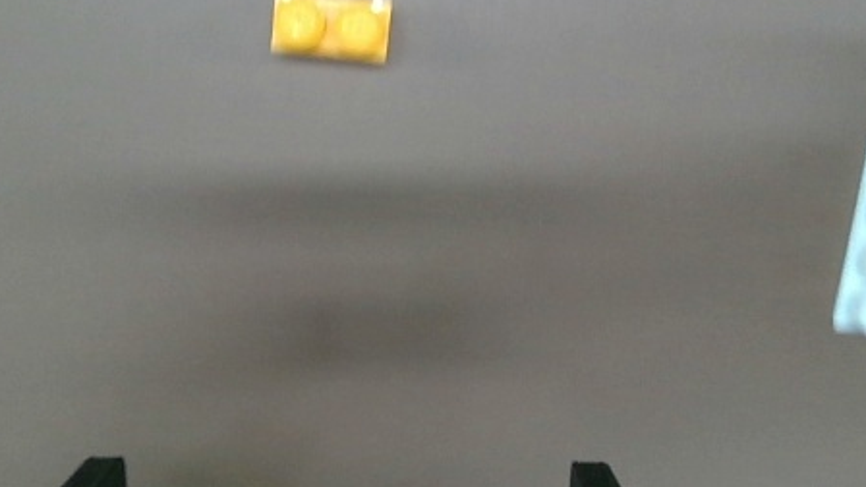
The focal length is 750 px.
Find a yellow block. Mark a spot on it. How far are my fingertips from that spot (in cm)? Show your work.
Where the fingertips would meet: pixel (351, 477), depth ≈ 16.4 cm
Yellow block: pixel (317, 22), depth ≈ 38.9 cm
Forward = object depth - fingertip depth = 38.9 - 16.4 = 22.5 cm
Right of the fingertips ≈ -3.1 cm
Down from the fingertips ≈ -15.1 cm
Straight-line distance = sqrt(forward^2 + right^2 + down^2) = sqrt(22.5^2 + (-3.1)^2 + (-15.1)^2) = 27.3 cm
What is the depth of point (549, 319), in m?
0.476
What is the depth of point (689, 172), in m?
0.462
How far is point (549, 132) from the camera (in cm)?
45.3
